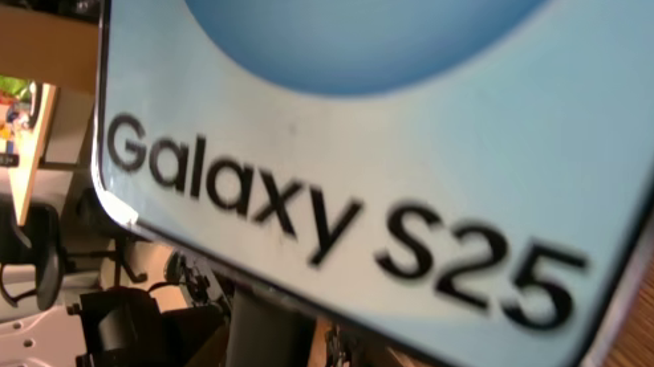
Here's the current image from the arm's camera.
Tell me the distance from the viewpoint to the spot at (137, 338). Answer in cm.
33 cm.
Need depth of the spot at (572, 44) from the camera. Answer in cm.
4 cm.
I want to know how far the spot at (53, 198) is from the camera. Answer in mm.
2351 mm.
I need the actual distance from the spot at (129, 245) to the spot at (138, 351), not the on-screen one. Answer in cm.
245 cm.
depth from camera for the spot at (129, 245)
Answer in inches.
99 in.
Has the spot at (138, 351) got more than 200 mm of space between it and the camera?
Yes.
